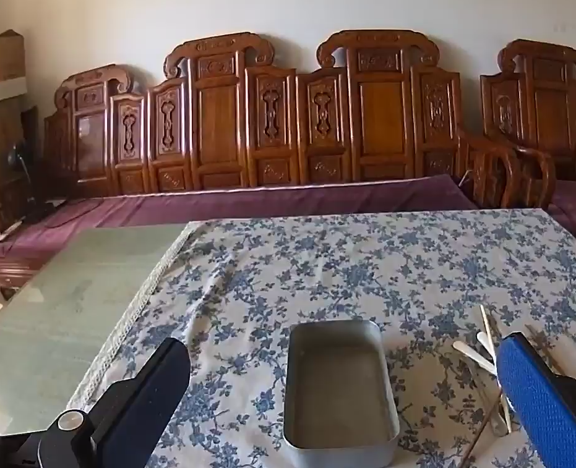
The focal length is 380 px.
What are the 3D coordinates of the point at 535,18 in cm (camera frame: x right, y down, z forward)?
(110.8, -102.2, 127.9)

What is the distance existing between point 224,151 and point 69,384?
129.0 cm

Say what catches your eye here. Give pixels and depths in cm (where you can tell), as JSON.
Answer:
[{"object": "blue floral tablecloth", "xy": [375, 269], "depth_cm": 73.4}, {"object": "empty grey metal tin", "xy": [340, 396], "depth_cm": 45.8}, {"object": "glass-topped table", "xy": [77, 294]}, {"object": "carved wooden sofa", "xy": [281, 133], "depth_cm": 159.4}]

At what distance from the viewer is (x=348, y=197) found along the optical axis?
1.399 metres

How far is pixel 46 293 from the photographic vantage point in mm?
754

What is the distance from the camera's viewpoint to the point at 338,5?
4.692ft

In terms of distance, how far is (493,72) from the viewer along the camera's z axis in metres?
1.429

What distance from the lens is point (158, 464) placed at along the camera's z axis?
379 millimetres

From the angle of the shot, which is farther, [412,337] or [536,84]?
[536,84]

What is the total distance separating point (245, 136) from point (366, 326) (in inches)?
49.95

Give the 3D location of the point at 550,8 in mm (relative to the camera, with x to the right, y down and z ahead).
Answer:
(1188, -1082, 1239)

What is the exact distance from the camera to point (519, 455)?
320 millimetres

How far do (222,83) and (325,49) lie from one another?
1.545 ft

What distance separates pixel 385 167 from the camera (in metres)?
1.557

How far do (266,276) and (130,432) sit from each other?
676 millimetres

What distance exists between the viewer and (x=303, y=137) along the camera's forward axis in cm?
158.3

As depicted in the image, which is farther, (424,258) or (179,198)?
(179,198)

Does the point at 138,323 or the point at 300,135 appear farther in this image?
the point at 300,135
